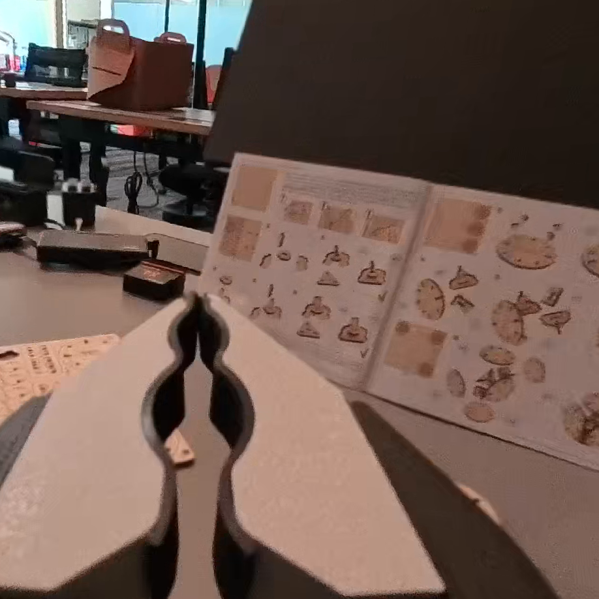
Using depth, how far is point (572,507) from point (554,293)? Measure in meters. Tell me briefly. The distance is about 0.144 m.
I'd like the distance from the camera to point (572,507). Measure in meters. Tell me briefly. It's roughly 0.353 m from the lens.
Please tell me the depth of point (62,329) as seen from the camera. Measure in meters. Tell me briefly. I'd say 0.444 m.
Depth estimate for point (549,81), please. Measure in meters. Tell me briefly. 0.443 m.
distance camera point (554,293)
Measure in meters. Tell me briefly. Close to 0.411 m.
